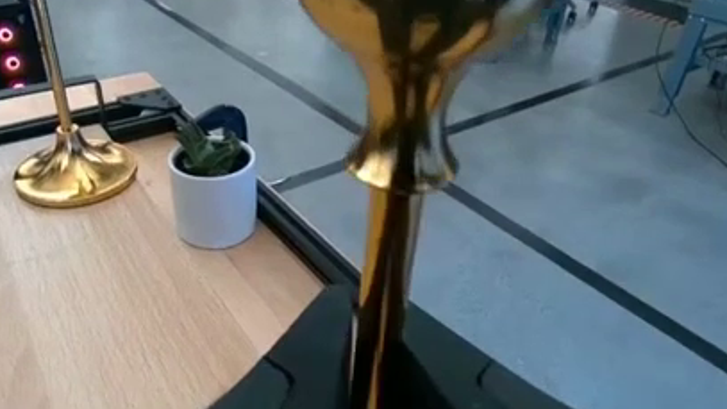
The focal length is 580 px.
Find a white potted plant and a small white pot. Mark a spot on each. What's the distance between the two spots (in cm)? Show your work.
White potted plant: pixel (211, 161), depth: about 49.4 cm
Small white pot: pixel (215, 200), depth: about 48.4 cm
Offset in the image plane: about 3.4 cm
Depth offset = 49.4 - 48.4 = 1.0 cm
Straight-line distance = sqrt(offset in the image plane^2 + depth offset^2) = sqrt(3.4^2 + 1.0^2) = 3.5 cm
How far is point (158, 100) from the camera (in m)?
0.707
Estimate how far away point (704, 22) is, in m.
2.538
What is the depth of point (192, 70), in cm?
304.2
